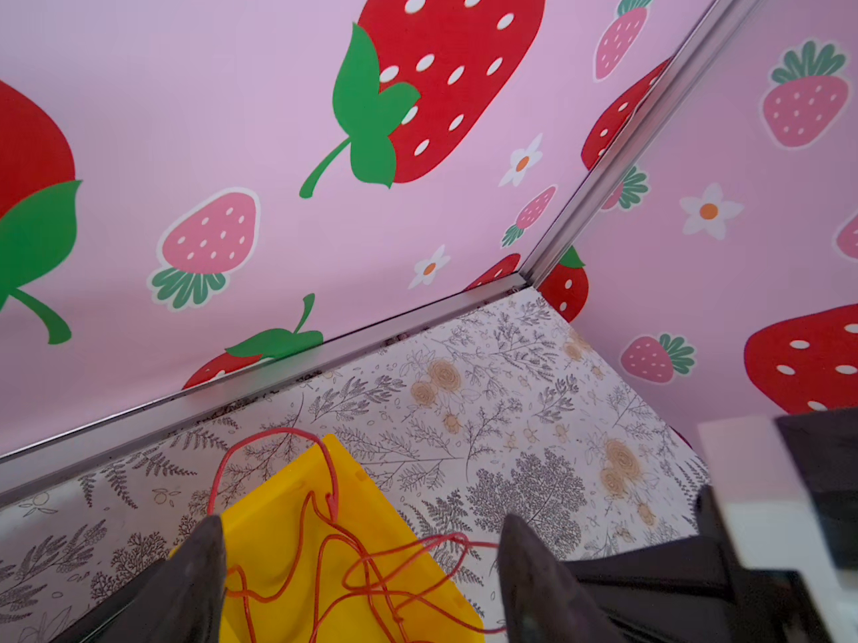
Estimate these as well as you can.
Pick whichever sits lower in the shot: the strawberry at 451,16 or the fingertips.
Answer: the fingertips
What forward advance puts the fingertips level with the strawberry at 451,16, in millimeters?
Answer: about 275 mm
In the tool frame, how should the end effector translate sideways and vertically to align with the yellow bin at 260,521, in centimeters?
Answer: left by 6.2 cm, down by 16.3 cm
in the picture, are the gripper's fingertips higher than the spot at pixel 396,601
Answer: yes
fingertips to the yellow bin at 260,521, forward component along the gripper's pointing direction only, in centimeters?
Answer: about 12.6 cm
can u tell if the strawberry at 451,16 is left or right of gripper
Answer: right
